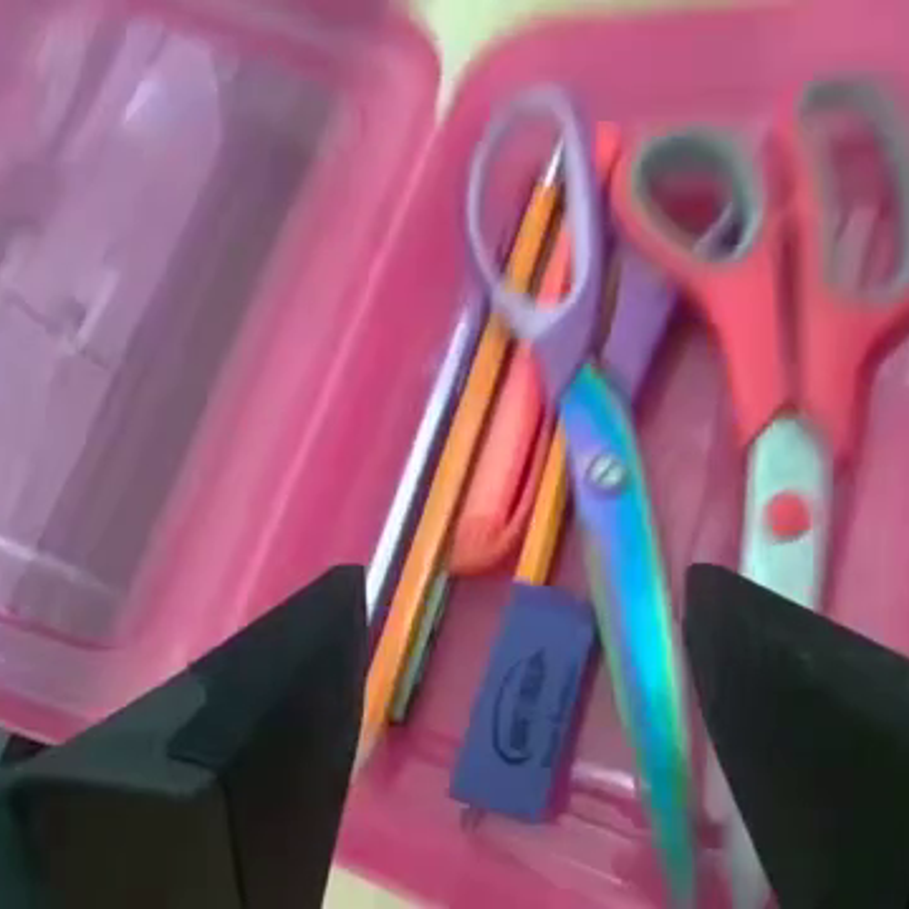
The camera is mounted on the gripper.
Given the location of the red scissors at pixel 806,339, what camera-frame translation (left/right, up/down, forward/back) would bring the pink case at pixel 31,425 to it? Answer in inches.
Right: 7.9 in / up: 0.7 in / back: 2.0 in.
To reach the pink case at pixel 31,425, does the small blue eraser need to go left or right, judging by the image?
Left.
In terms of width, is the small blue eraser smaller than 2 in? Return a boolean.
True
Direction check: does moving the purple-blue scissors at pixel 592,382 to the pink case at pixel 31,425 mean going left or right in the image?
Left.
When the red scissors at pixel 806,339 is moved to the small blue eraser, is the motion up or down in the image?
Down.
Looking at the frame, which way is the small blue eraser from the purple-blue scissors at pixel 592,382, up or down?
Down.
